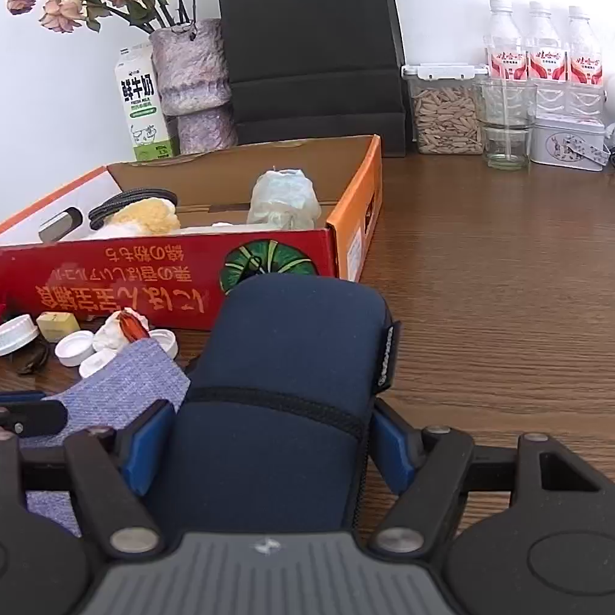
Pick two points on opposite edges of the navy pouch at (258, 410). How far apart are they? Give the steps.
Physical size ≈ 5.2 cm
Endpoints: (187, 392), (367, 438)
Apparent size = √((367 - 187)² + (438 - 392)²) = 186 px
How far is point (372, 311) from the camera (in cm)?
14.0
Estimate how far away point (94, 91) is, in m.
0.840
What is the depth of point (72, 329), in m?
0.303
